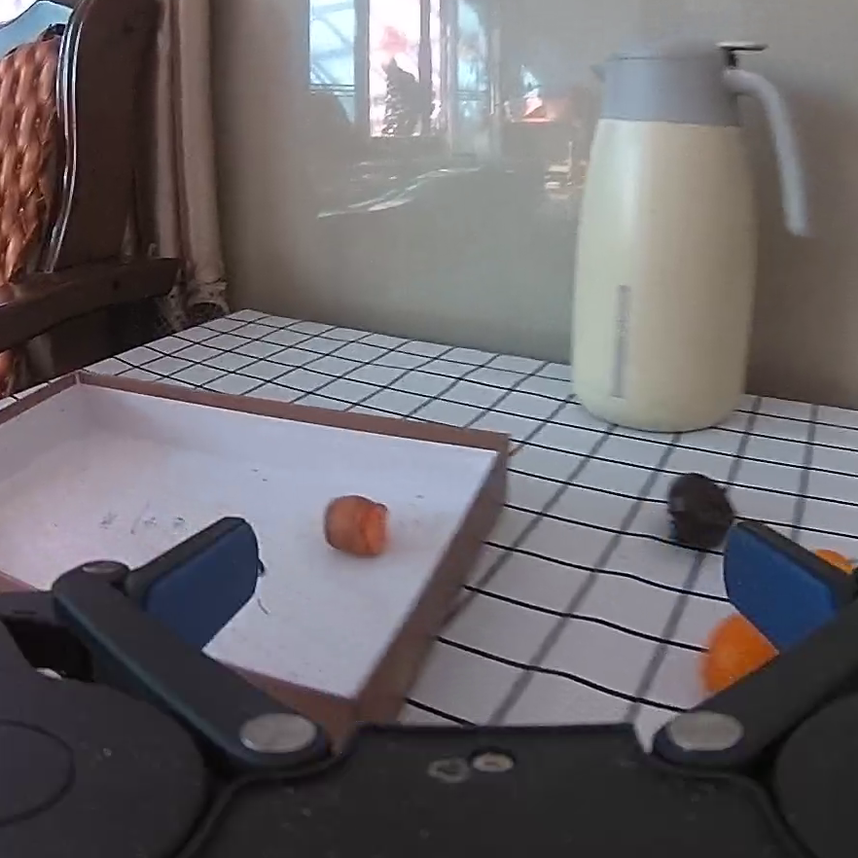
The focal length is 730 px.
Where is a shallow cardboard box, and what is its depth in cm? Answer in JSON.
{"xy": [472, 512], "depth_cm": 33.4}
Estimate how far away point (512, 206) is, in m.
0.67
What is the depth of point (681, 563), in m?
0.36
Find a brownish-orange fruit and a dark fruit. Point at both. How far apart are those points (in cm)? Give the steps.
Brownish-orange fruit: at (356, 522), depth ≈ 35.1 cm
Dark fruit: at (696, 509), depth ≈ 36.3 cm
Offset across the image ≈ 17.3 cm
Depth offset = 36.3 - 35.1 = 1.2 cm
Total distance = sqrt(offset across the image^2 + depth offset^2) = sqrt(17.3^2 + 1.2^2) = 17.3 cm
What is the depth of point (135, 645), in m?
0.07
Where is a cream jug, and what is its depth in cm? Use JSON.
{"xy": [666, 247], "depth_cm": 47.2}
